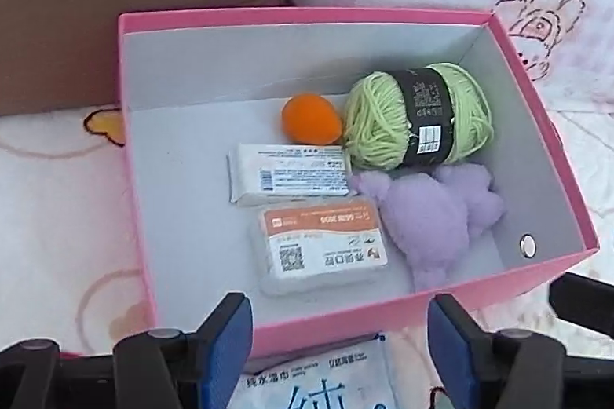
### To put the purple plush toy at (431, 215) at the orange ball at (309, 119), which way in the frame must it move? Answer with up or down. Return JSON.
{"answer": "up"}

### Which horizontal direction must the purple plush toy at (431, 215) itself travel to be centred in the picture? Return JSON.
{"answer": "left"}

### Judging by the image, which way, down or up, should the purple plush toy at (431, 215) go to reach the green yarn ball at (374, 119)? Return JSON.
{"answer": "up"}

